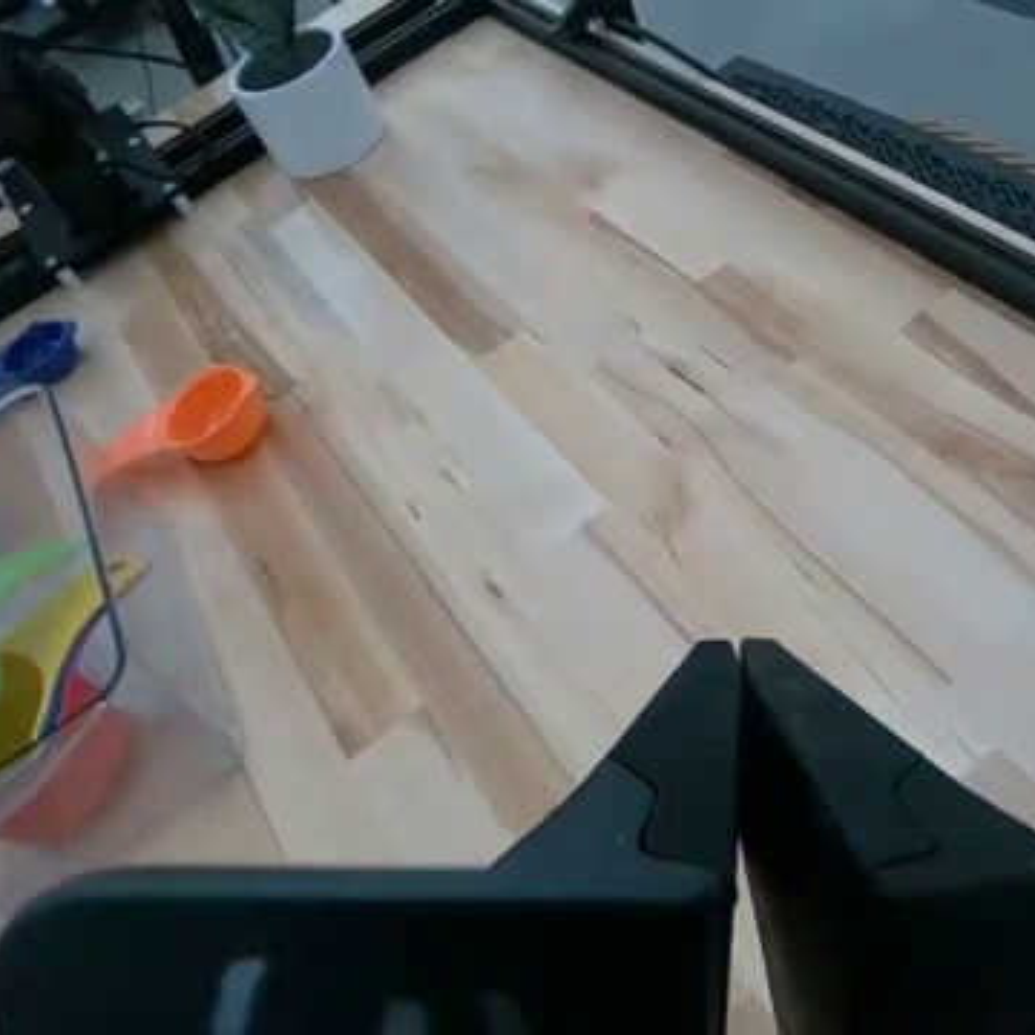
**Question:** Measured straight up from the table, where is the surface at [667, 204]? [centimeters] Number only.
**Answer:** 0.0

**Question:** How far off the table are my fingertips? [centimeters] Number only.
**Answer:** 28.0

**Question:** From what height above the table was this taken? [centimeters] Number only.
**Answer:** 37.9

